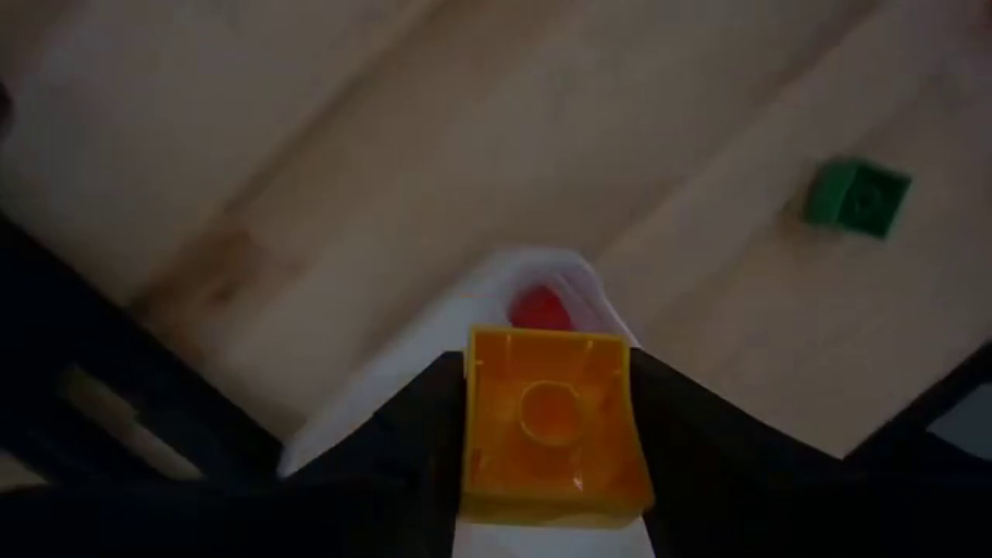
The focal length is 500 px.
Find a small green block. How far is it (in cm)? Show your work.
Pixel: (859, 191)
Edge pixels: (846, 228), (868, 162)
Apparent span = √((868 − 846)² + (228 − 162)²) = 70 px
Physical span ≈ 3.2 cm
Depth = focal length × physical span ÷ apparent span = 500 × 3.2 ÷ 70 = 22.9 cm
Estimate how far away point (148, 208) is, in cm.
23.1
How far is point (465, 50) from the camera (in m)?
0.23
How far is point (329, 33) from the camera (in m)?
0.22
